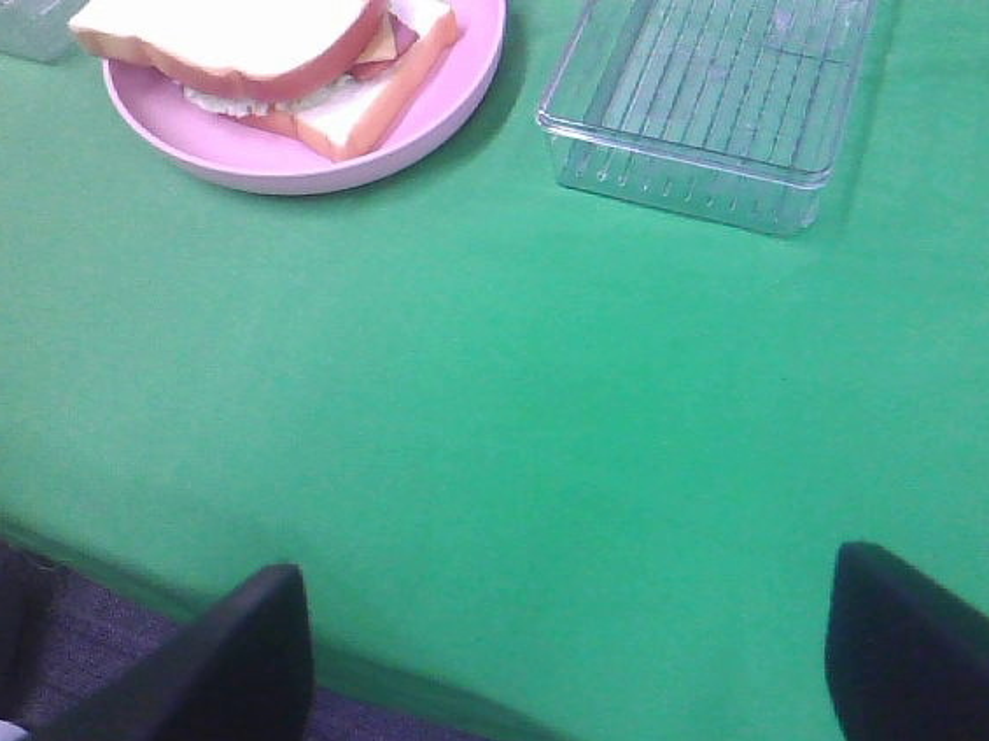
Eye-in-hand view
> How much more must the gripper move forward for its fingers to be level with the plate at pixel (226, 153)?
35.3 cm.
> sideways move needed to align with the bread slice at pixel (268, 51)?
Left 12.8 cm.
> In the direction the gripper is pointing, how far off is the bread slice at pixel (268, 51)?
34.7 cm.
